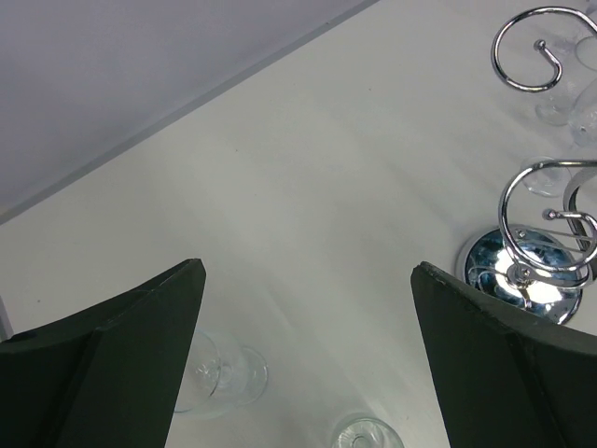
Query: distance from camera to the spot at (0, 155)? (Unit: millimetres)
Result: approx. 536 millimetres
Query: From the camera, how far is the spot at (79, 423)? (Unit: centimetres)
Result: approx. 7.2 centimetres
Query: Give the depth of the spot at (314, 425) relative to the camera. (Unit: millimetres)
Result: approx. 432 millimetres
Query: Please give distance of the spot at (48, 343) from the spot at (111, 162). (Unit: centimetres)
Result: approx. 62.5 centimetres
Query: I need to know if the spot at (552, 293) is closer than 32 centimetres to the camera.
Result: no
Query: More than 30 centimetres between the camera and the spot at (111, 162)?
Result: yes
